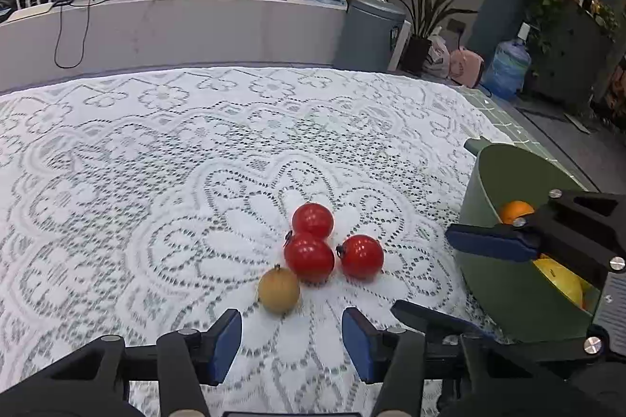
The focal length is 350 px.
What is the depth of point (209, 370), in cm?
9.8
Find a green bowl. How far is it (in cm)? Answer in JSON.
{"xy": [522, 301], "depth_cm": 18.9}
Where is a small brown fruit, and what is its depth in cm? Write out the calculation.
Position in the image: (278, 287)
Edges: (263, 306), (295, 274)
Size in the image = √((295 − 263)² + (306 − 274)²) = 45 px
Real size ≈ 2.7 cm
Depth = focal length × real size / size in the image = 350 × 2.7 / 45 = 21.0 cm
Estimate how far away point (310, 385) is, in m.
0.188
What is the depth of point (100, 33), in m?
1.075
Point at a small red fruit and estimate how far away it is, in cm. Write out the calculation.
Position in the image: (362, 256)
Edges: (354, 235), (368, 278)
Size in the image = √((368 − 354)² + (278 − 235)²) = 45 px
Real size ≈ 3.1 cm
Depth = focal length × real size / size in the image = 350 × 3.1 / 45 = 24.1 cm
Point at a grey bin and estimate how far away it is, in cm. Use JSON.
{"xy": [372, 26], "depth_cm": 124.5}
